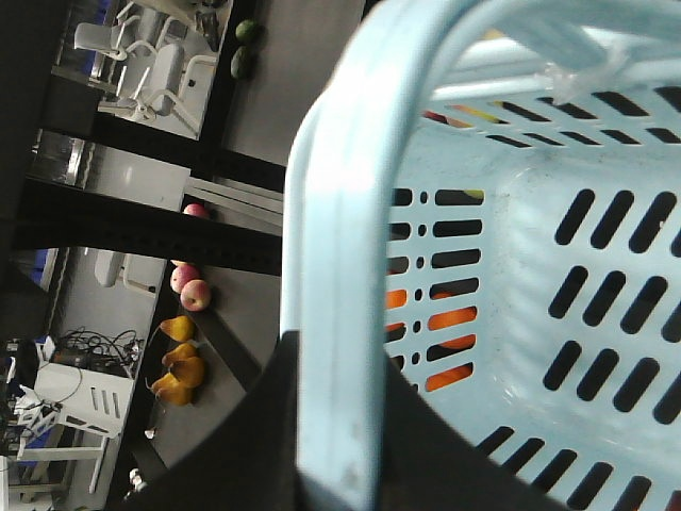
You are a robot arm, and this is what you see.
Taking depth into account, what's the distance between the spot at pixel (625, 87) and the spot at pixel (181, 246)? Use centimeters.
67.7 cm
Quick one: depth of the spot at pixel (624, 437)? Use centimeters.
27.6 cm
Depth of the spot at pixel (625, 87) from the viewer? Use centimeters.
16.6 cm
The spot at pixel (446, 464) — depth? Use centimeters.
7.0 cm
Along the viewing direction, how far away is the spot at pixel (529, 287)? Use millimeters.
305 mm
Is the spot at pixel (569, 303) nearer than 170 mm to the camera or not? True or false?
false
